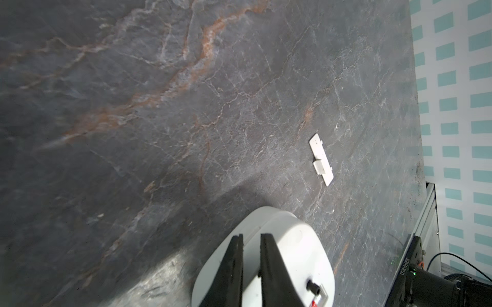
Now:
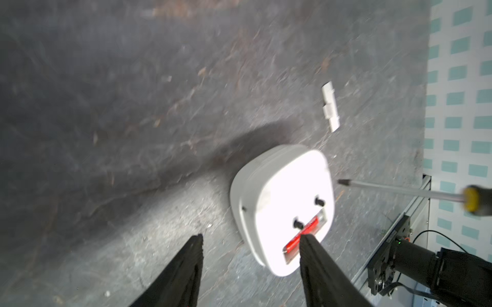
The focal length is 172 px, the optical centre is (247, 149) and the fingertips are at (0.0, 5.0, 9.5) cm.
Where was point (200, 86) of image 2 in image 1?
[148, 206]
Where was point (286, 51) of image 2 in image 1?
[260, 119]
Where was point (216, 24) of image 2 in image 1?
[163, 121]
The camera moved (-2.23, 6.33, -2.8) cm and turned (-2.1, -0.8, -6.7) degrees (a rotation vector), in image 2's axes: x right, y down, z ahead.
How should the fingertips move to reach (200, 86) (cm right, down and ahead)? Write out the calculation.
Match in image 1: (148, 206)
Lens distortion: small
Corrected for the turn = (148, 206) rotated by (2.1, 0.8, 6.7) degrees = (147, 187)
Disparity in y = 187 - 86 = 101 px
Pixels from centre = 187 - 149 = 38 px
Depth = (focal length * move down - pixels from centre * move ahead) / disparity = (172 * 6.33 - 38 * (-2.8)) / 101 = (1088.76 - (-106.4)) / 101 = 1195.16 / 101 = 11.8 cm
Right of the camera: about -3.3 cm
Down from the camera: about -4.1 cm
From the fingertips = (right, down, depth) - fingertips = (-3.3, -4.1, 11.8) - (0.0, 5.0, 9.5) = (-3.3, -9.1, 2.3) cm
Between the fingers? no
